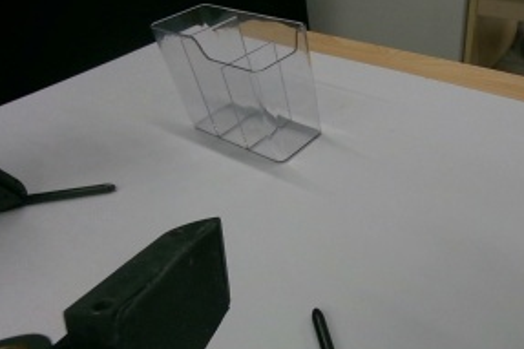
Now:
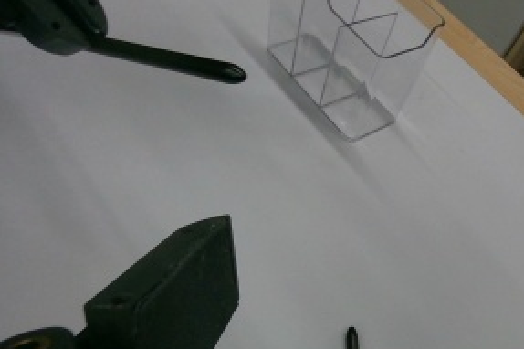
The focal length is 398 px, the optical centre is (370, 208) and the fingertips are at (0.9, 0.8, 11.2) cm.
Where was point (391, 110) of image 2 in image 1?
[313, 125]
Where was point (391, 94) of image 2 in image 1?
[305, 112]
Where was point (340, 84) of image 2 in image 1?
[264, 126]
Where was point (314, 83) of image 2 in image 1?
[236, 131]
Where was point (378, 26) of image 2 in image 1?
[261, 54]
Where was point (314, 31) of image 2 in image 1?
[227, 98]
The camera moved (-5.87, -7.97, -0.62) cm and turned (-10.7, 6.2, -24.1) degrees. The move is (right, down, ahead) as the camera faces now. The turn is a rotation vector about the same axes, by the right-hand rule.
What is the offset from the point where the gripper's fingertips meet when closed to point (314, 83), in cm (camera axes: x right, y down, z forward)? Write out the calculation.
Same point in image 1: (236, 131)
Lens distortion: small
Without the rotation = (236, 131) rotated by (10.7, -6.2, 24.1) degrees = (241, -17)
Parallax in y = -17 - 83 = -100 px
Pixels from centre = -17 - 208 = -225 px
Depth = (focal length * move down - pixels from centre * move ahead) / parallax = (398 * (-7.97) - (-225) * (-0.62)) / (-100) = (-3172.06 - 139.5) / (-100) = -3311.56 / (-100) = 33.1 cm
Right of the camera = (x - centre x) * depth / focal length = (314 - 370) * 33.1 / 398 = -4.7 cm
Down from the camera = (y - centre y) * depth / focal length = (83 - 208) * 33.1 / 398 = -10.4 cm
Offset = (right, down, depth) - fingertips = (-4.7, -10.4, 33.1) - (0.9, 0.8, 11.2) = (-5.6, -11.2, 21.9) cm
Is that point where the fingertips would close? no
